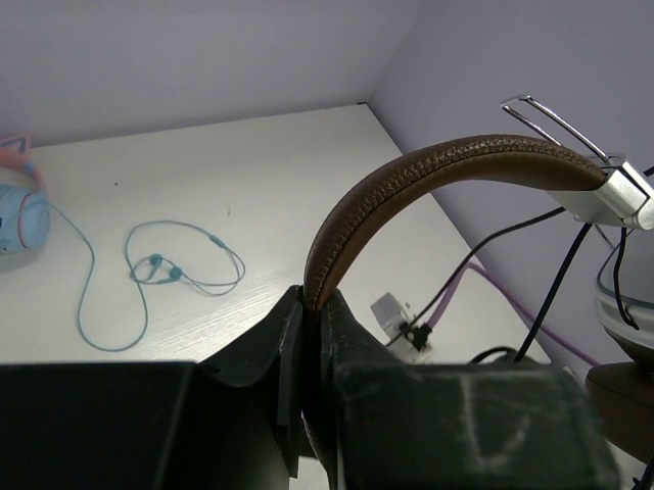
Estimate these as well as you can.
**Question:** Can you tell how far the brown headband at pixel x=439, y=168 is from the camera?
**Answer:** approx. 119 millimetres

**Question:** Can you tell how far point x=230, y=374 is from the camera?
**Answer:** approx. 69 millimetres

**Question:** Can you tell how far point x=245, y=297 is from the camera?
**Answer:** approx. 603 millimetres

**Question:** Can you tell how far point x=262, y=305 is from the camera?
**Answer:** approx. 607 millimetres

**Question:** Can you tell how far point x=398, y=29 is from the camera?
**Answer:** approx. 800 millimetres

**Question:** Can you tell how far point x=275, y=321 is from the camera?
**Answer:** approx. 105 millimetres

